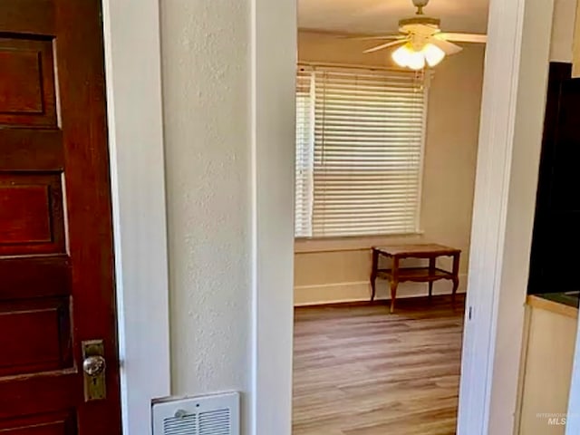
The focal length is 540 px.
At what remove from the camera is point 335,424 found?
2.82m

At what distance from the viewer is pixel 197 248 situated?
1.33 m

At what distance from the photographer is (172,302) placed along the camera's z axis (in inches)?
52.2

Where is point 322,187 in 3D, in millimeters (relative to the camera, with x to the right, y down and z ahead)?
(289, -273, 4809)

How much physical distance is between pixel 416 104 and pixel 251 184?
401 cm

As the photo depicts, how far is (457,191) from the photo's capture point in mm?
5324

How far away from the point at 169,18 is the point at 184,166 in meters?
0.34

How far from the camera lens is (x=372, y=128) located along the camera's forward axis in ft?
16.0

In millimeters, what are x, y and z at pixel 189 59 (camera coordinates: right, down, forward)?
(-236, -372, 1260)

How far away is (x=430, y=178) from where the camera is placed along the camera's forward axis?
5.20m

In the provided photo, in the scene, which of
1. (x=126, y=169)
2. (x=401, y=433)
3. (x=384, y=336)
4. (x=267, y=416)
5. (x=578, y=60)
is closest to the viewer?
(x=126, y=169)

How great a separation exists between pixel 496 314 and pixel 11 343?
1.54 m

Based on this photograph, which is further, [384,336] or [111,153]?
[384,336]

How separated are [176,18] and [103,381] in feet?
2.90

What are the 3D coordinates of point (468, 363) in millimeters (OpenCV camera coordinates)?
(678, 554, 2027)

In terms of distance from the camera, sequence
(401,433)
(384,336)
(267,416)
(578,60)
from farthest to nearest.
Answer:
(384,336)
(401,433)
(578,60)
(267,416)

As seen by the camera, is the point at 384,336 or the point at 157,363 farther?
the point at 384,336

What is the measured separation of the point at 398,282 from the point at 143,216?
3.72m

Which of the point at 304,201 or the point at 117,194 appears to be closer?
the point at 117,194

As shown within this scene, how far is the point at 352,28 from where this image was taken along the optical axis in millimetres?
4422

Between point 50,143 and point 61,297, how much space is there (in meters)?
0.36

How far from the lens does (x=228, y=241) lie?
4.46 feet

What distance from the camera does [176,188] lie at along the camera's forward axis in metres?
1.29
